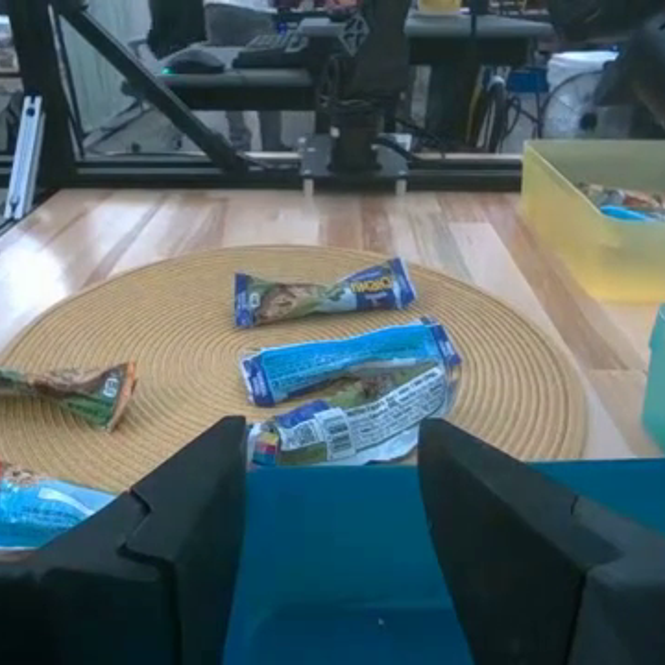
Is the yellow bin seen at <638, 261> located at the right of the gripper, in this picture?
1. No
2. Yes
2
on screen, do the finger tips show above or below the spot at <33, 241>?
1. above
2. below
2
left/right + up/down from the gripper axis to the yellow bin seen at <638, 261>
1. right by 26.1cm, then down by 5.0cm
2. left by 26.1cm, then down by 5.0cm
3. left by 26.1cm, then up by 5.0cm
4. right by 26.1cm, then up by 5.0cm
1
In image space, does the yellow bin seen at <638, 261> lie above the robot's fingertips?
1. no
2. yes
2
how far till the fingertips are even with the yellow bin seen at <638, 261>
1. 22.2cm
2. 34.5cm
2
